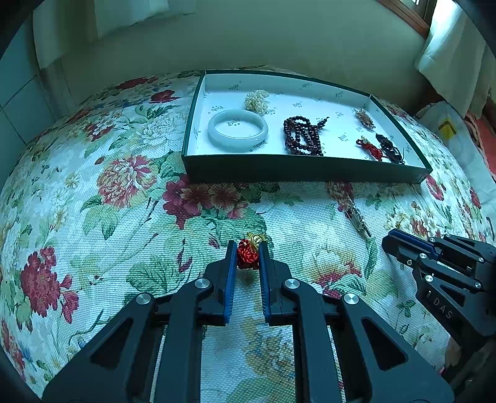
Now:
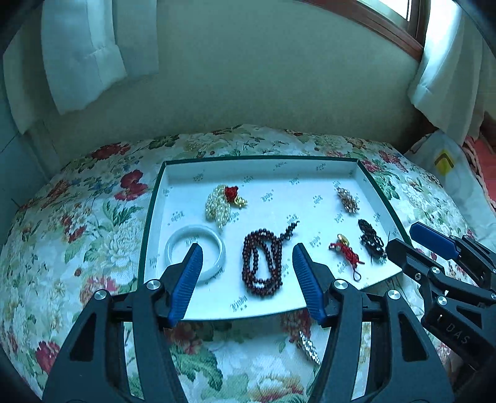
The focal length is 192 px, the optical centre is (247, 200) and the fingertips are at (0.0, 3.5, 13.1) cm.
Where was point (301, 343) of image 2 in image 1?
[350, 213]
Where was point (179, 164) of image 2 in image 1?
[218, 74]
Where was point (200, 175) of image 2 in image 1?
[235, 86]
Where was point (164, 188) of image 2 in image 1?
[203, 91]
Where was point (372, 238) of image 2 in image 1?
[390, 147]
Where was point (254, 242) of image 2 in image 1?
[293, 125]
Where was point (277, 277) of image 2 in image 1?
[318, 149]
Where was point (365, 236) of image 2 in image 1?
[383, 144]
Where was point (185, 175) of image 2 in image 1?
[221, 85]
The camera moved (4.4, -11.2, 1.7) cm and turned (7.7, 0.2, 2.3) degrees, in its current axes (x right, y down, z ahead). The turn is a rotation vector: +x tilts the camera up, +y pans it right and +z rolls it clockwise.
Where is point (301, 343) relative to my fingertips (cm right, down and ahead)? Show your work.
Match in image 1: (350, 213)
Lens distortion: too large to triangulate
Depth ≈ 14.3 cm
Right of the camera ≈ 5.2 cm
Down from the camera ≈ 14.0 cm
Offset = (right, down, depth) − fingertips = (5.2, 14.0, 14.3) − (0.0, 3.5, 13.1) = (5.2, 10.5, 1.2) cm
Between the fingers? no
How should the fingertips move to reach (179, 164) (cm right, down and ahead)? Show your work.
Match in image 1: (218, 74)
Lens distortion: too large to triangulate
Depth ≈ 26.5 cm
Right of the camera ≈ -10.0 cm
Down from the camera ≈ -5.2 cm
Offset = (right, down, depth) − fingertips = (-10.0, -5.2, 26.5) − (0.0, 3.5, 13.1) = (-10.0, -8.7, 13.4) cm
Between the fingers? no
